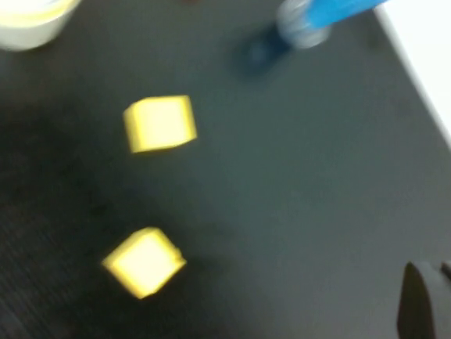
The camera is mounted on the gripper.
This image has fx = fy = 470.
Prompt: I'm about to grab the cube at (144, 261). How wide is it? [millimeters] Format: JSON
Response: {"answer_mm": 50}

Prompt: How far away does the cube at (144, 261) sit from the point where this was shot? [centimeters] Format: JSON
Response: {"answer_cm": 37.5}

